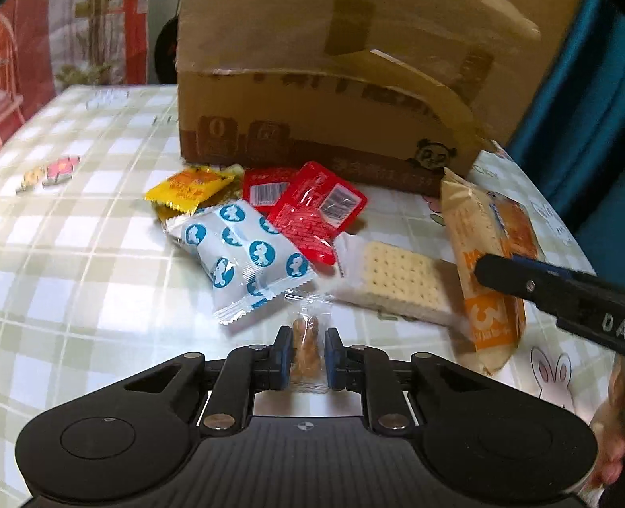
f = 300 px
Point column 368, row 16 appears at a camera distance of 0.135 metres.
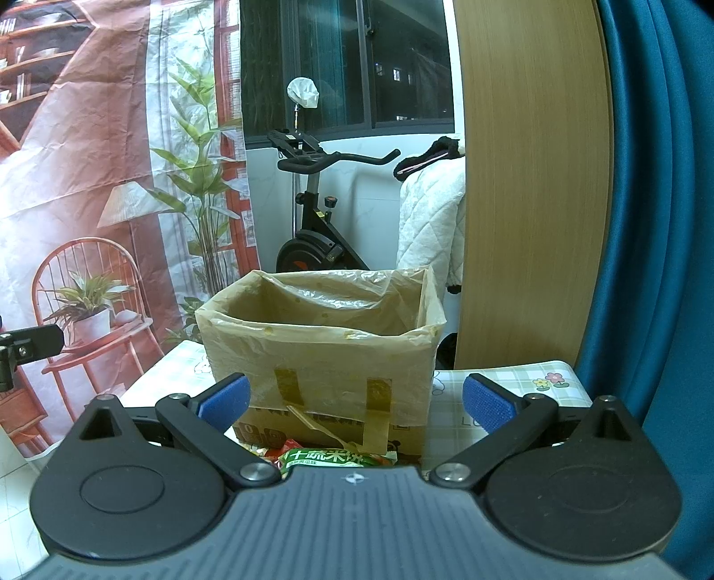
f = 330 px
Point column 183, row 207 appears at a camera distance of 1.004 metres.
